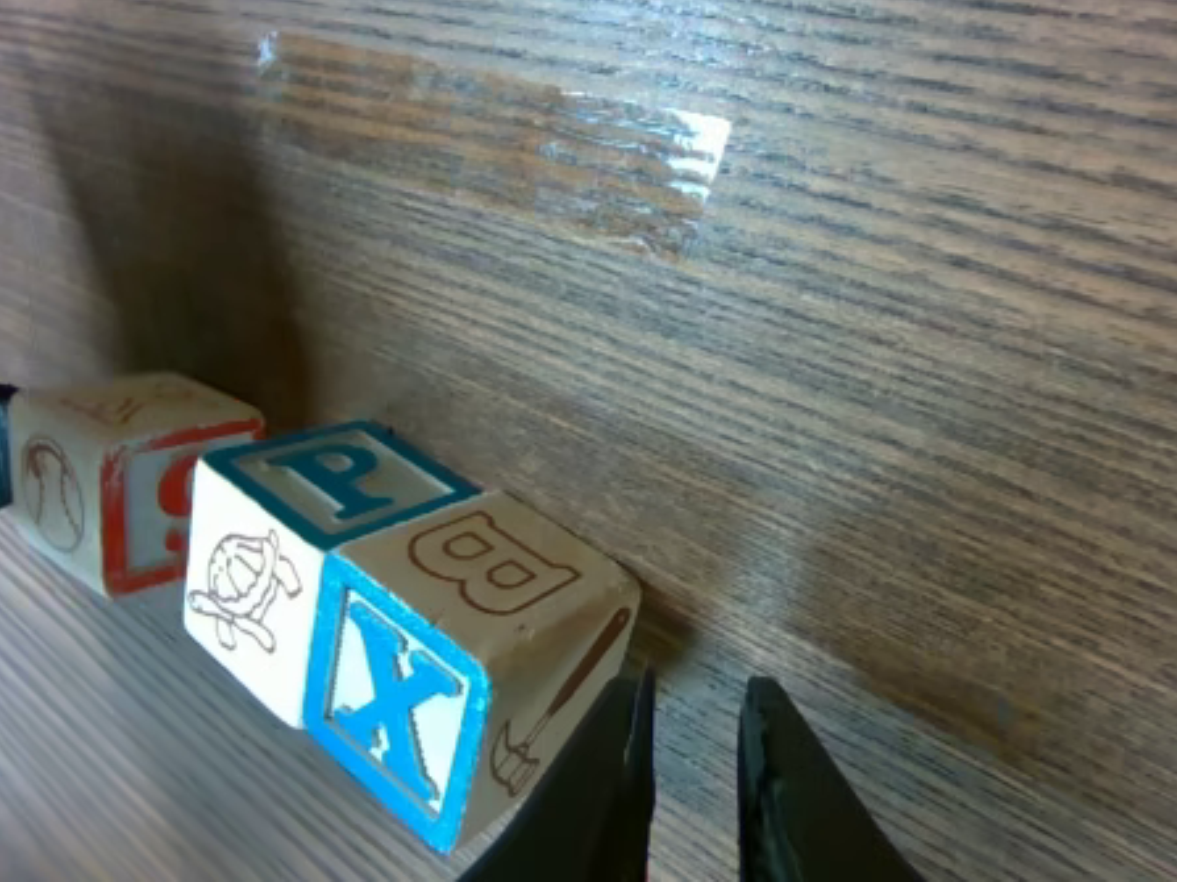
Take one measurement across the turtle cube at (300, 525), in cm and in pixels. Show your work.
Actual size ≈ 4.0 cm
Endpoints: (207, 650), (376, 424)
Size in the image = √((376 - 207)² + (650 - 424)²) = 282 px
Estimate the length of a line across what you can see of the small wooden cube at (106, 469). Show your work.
Actual size ≈ 3.6 cm
Endpoints: (55, 560), (160, 375)
Size in the image = √((160 - 55)² + (560 - 375)²) = 213 px
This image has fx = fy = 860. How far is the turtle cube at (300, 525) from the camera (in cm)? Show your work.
Distance from the camera = focal length · actual size / size in the image = 860 · 4.0 / 282 = 12.2 cm
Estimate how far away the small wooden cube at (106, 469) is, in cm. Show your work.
Distance from the camera = focal length · actual size / size in the image = 860 · 3.6 / 213 = 14.5 cm
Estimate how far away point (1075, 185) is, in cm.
8.2
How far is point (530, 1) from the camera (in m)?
0.11
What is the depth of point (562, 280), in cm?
11.6
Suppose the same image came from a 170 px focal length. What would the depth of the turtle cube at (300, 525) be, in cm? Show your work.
Distance from the camera = focal length · actual size / size in the image = 170 · 4.0 / 282 = 2.4 cm
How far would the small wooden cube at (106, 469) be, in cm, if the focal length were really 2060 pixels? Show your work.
Distance from the camera = focal length · actual size / size in the image = 2060 · 3.6 / 213 = 34.8 cm
